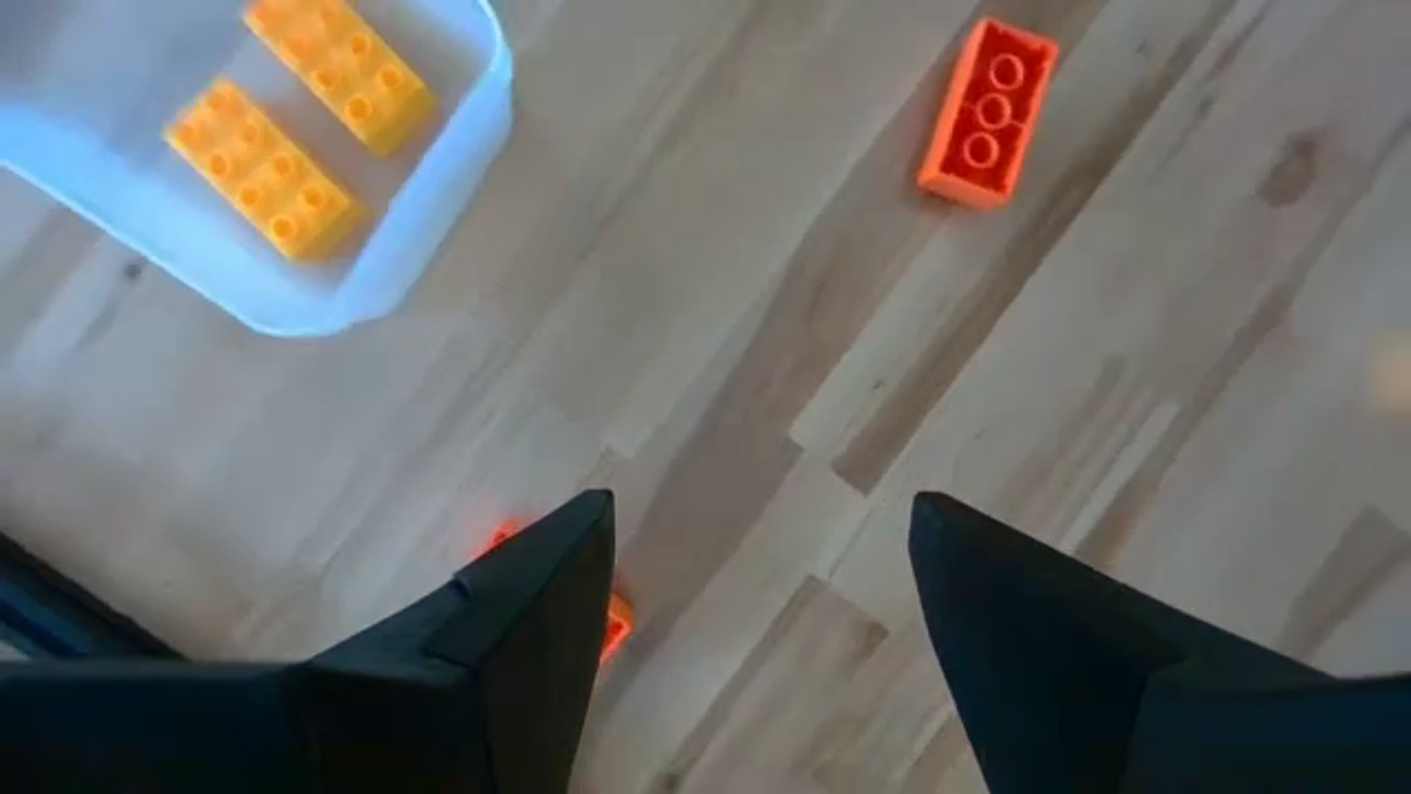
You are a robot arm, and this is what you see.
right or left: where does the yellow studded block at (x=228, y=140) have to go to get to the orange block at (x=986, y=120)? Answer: right
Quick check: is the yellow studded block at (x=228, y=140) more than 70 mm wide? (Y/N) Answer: N
